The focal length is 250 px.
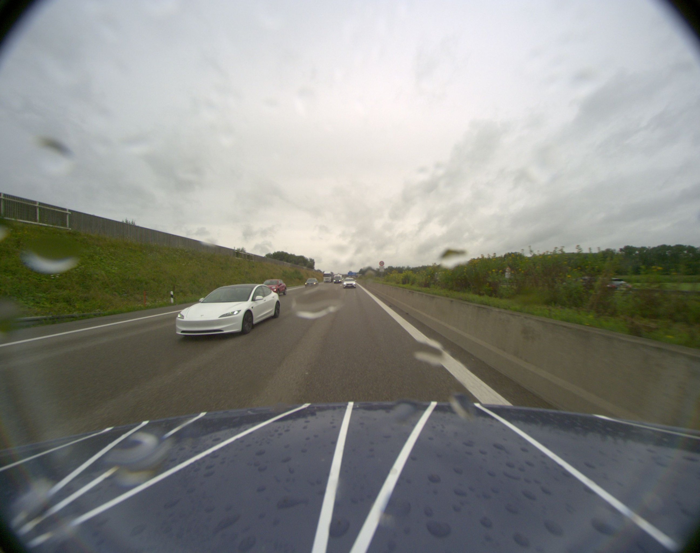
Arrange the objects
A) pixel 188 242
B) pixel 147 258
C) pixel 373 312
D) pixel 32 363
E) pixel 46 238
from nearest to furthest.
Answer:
pixel 32 363 → pixel 373 312 → pixel 46 238 → pixel 147 258 → pixel 188 242

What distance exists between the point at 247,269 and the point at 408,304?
4578cm

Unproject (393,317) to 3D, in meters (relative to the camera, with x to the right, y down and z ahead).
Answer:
(1.68, 1.53, 9.87)

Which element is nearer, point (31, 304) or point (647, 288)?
point (647, 288)

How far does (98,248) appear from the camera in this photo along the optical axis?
72.0 ft

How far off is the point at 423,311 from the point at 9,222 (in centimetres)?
2815

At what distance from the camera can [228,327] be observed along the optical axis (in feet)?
21.4

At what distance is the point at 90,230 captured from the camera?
23843 mm

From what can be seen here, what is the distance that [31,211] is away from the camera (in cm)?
1949

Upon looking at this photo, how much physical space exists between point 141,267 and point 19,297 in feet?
38.5

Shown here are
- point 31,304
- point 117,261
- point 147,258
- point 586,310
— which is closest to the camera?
point 586,310

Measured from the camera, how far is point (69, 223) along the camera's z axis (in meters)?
21.9

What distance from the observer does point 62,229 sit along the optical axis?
66.6 feet

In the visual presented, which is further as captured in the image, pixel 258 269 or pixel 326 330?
pixel 258 269

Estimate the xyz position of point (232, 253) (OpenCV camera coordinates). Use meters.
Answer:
(-25.41, -5.47, 52.61)

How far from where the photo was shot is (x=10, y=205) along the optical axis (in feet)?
59.9

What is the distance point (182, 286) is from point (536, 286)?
2894 cm

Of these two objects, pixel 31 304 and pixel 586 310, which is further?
pixel 31 304

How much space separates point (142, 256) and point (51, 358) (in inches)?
999

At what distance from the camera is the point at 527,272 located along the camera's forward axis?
6.57m

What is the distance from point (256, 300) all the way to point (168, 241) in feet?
112

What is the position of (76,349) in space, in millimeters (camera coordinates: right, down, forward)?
(-7335, 1869, 6545)

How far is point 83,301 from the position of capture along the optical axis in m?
15.2
